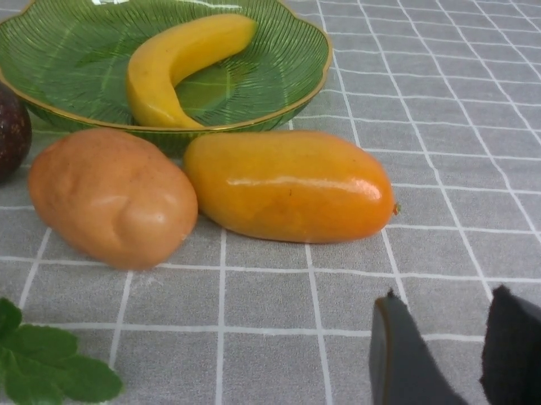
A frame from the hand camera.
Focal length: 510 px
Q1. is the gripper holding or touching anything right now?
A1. no, its fingers look open and empty.

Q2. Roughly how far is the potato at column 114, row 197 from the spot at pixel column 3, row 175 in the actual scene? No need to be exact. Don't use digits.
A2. One hundred six millimetres

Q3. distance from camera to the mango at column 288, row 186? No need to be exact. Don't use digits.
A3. Two hundred sixty-six millimetres

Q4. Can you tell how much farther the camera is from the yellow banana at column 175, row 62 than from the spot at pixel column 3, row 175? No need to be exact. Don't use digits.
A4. Eighty-five millimetres

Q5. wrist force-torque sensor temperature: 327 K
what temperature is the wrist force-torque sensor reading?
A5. it's reading 327 K.

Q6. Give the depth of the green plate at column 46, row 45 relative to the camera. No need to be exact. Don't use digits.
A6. Four hundred eight millimetres

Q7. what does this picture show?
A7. a gripper's view of some fruit-like and vegetable-like items and a green dish with a banana in it, all on a grey cloth with a white grid.

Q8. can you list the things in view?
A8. there's a banana on a green plate, a brown potato-like item, a shiny orange-yellow fruit, part of a dark round item, some green leaves, a grey checked cloth and the gripper's dark fingers.

